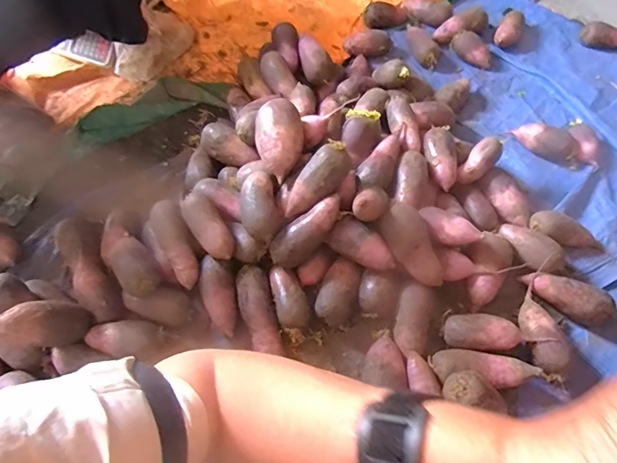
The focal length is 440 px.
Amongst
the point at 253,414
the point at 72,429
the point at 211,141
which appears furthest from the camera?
the point at 211,141

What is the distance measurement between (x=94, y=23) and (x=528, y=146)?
1061 millimetres

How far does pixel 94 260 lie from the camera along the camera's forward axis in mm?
851

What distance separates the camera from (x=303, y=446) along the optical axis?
24.4cm

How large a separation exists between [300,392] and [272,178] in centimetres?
64.3

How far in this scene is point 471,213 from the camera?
0.95 metres

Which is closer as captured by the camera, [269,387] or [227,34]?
[269,387]

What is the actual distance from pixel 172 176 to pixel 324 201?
43.1 cm

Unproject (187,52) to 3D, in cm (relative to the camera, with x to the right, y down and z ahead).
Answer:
(-34.0, -50.3, 123.6)

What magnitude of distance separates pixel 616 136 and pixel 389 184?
609 mm

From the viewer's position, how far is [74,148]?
3.554ft

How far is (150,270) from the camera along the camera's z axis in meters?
0.79

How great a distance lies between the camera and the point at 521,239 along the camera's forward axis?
89.6cm

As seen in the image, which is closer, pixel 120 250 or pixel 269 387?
pixel 269 387

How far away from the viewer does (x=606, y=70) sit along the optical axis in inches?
47.85

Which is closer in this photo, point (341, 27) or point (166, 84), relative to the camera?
point (166, 84)

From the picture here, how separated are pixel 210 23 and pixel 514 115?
91.3cm

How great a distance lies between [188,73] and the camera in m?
1.24

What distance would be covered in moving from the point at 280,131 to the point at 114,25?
0.53 meters

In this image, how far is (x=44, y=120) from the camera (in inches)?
44.19

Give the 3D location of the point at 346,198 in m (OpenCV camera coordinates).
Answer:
(0.075, -0.066, 0.873)

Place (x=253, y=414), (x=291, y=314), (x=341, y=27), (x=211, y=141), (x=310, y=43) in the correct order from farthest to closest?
(x=341, y=27), (x=310, y=43), (x=211, y=141), (x=291, y=314), (x=253, y=414)

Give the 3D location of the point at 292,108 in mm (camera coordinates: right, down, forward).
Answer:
(-33, -250, 897)
